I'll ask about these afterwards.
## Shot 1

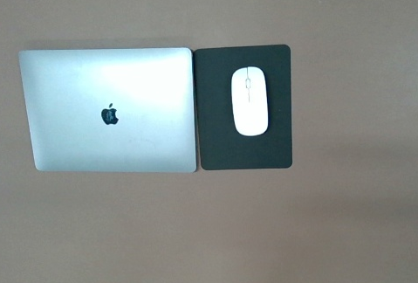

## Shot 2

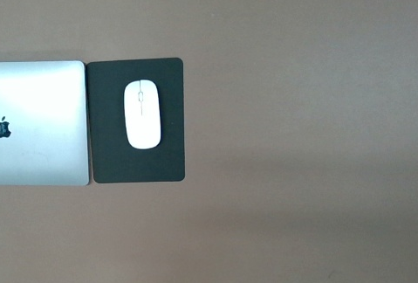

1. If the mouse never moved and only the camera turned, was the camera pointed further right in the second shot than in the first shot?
yes
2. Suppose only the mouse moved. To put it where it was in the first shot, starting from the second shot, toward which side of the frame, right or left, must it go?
right
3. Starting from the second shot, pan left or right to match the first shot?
left
